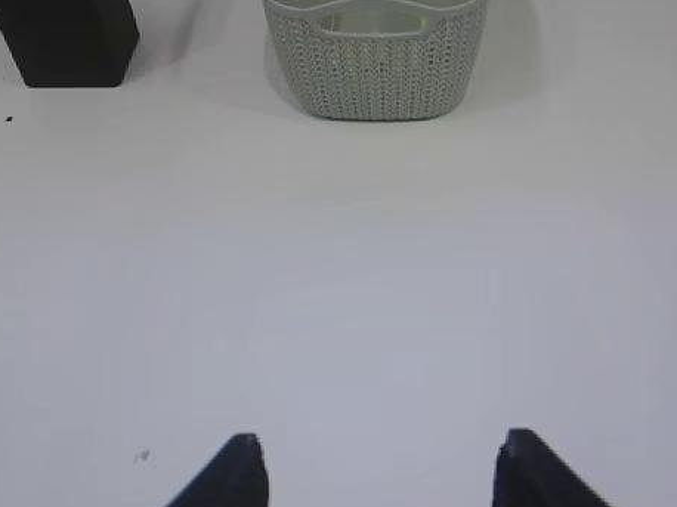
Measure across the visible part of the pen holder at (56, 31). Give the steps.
Actual span ≈ 10.0 cm
Edges: (0, 31), (138, 31)
Span in pixels = 138 − 0 = 138 px
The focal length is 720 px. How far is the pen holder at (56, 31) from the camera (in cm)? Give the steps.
Distance = focal length × actual span ÷ span in pixels = 720 × 10.0 ÷ 138 = 52.2 cm
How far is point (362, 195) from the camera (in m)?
0.48
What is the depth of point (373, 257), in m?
0.44
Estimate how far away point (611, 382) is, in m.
0.38
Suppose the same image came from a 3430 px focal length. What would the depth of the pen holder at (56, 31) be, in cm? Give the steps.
Distance = focal length × actual span ÷ span in pixels = 3430 × 10.0 ÷ 138 = 248.6 cm
